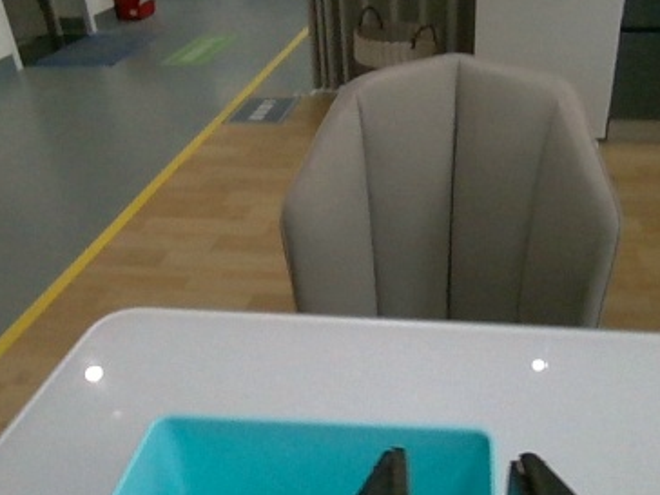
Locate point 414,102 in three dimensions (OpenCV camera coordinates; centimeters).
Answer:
(11.1, -18.7, 96.2)

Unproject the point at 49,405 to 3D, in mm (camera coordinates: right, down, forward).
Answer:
(-272, 155, 713)

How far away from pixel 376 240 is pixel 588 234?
28.7 centimetres

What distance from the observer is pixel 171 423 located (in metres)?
0.509

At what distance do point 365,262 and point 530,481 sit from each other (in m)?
0.933

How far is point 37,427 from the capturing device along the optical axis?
2.244 ft

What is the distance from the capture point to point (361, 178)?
99.1 cm

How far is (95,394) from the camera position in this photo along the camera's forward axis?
0.722m

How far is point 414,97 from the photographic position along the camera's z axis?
3.151 ft

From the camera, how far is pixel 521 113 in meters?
0.933

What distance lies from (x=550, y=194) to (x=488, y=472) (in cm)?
56.4

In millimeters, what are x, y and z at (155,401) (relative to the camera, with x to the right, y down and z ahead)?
(-168, 150, 702)

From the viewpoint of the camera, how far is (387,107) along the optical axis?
0.967 m

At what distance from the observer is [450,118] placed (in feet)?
3.162

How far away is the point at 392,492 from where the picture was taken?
0.275ft

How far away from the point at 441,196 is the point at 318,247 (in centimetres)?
18.0
